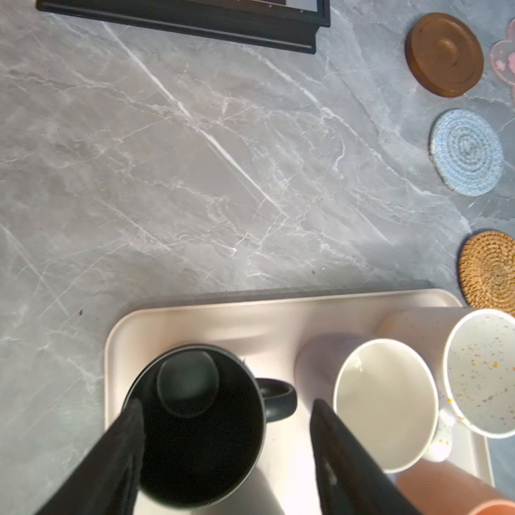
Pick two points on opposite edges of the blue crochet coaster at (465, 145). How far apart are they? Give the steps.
Physical size ≈ 10.7 cm
Edges: (446, 111), (486, 192)
Size in pixels = √((486 - 446)² + (192 - 111)²) = 90 px
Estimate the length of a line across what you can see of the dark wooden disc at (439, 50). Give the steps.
Physical size ≈ 10.7 cm
Edges: (414, 25), (474, 85)
Size in pixels = √((474 - 414)² + (85 - 25)²) = 85 px
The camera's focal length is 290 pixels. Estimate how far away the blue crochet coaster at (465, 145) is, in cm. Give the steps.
Depth = focal length · physical size / size in pixels = 290 · 10.7 / 90 = 34.5 cm
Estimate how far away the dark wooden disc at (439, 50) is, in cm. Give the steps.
Depth = focal length · physical size / size in pixels = 290 · 10.7 / 85 = 36.5 cm
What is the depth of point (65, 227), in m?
0.279
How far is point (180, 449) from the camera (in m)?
0.221
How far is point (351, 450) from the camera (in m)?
0.070
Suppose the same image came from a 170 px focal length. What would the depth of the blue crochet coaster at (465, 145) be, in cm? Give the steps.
Depth = focal length · physical size / size in pixels = 170 · 10.7 / 90 = 20.2 cm
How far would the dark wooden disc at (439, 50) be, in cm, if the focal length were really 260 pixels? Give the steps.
Depth = focal length · physical size / size in pixels = 260 · 10.7 / 85 = 32.7 cm
